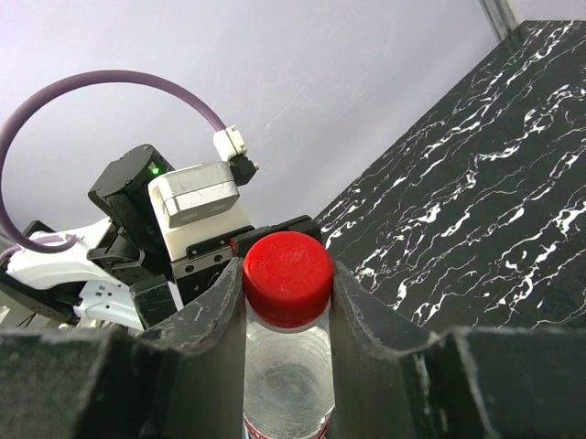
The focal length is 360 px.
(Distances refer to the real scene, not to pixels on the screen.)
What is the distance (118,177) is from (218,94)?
474mm

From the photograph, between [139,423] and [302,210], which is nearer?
[139,423]

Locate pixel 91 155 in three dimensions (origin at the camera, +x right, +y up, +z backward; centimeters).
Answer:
(-39.9, 13.1, -69.1)

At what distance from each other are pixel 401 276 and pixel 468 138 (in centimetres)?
28.1

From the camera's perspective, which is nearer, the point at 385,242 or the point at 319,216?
the point at 385,242

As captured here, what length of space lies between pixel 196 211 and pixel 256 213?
2.006 ft

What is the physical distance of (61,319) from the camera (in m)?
0.493

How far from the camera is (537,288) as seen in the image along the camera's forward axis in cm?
41.2

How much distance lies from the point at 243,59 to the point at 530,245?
0.564 m

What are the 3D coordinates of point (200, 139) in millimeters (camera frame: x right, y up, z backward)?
(-193, 170, -724)

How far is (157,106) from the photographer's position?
26.63 inches

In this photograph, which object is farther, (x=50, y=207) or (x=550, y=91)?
(x=50, y=207)

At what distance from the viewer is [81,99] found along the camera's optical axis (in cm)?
64.1

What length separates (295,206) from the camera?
844mm

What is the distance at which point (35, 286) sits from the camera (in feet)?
1.485

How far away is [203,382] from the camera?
0.070 meters

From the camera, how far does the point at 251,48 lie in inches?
26.15

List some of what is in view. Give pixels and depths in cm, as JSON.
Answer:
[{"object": "red cap", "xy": [287, 277], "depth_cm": 12.4}]
